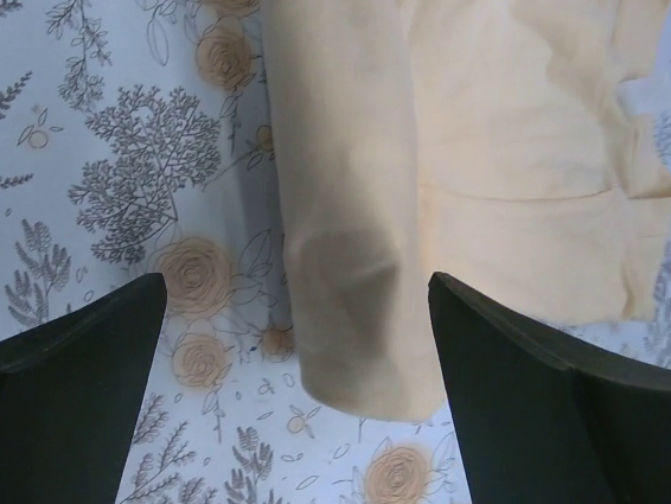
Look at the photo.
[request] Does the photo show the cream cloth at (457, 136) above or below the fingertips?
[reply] Above
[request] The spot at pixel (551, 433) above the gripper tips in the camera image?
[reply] No
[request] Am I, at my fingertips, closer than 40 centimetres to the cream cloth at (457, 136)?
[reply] Yes
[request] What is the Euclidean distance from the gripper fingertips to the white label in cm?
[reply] 31.4 centimetres
